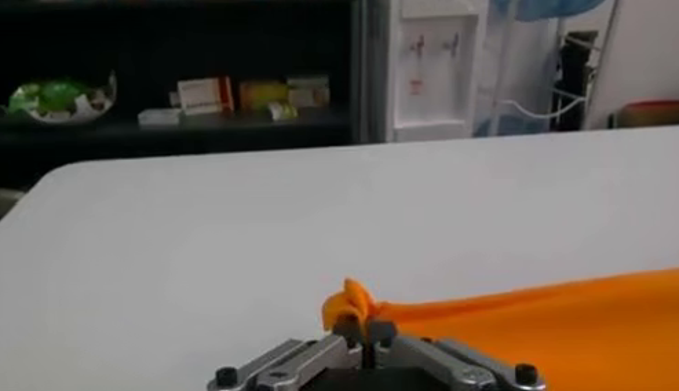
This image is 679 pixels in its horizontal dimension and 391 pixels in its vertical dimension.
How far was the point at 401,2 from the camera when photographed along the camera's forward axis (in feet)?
4.15

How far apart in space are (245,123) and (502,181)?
48.03 inches

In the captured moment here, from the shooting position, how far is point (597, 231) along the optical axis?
32.9cm

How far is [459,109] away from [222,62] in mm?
830

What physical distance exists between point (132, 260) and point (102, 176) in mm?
151

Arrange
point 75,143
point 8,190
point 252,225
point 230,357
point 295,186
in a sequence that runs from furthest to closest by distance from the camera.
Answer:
point 8,190 > point 75,143 > point 295,186 > point 252,225 > point 230,357

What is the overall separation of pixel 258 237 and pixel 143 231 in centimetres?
9.0

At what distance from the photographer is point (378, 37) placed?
4.634 ft

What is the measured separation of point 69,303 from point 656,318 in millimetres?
355

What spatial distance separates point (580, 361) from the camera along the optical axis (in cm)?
24.5

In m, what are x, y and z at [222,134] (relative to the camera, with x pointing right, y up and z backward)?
(-0.380, 0.197, -1.486)

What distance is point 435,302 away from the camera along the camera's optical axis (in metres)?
0.27

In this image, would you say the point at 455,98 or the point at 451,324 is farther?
the point at 455,98

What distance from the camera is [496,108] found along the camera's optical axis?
5.200 ft

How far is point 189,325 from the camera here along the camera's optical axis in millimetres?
258

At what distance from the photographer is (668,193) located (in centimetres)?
37.6

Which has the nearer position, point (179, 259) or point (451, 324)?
point (451, 324)

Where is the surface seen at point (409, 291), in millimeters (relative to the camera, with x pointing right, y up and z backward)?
(43, -59, -279)

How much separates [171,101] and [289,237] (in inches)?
55.15

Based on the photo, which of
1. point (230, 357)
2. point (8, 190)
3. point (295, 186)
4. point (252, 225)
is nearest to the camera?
point (230, 357)

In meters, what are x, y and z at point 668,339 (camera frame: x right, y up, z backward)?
(0.188, -0.082, -0.253)

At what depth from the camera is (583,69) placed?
1.64m

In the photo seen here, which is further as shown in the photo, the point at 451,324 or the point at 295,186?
the point at 295,186
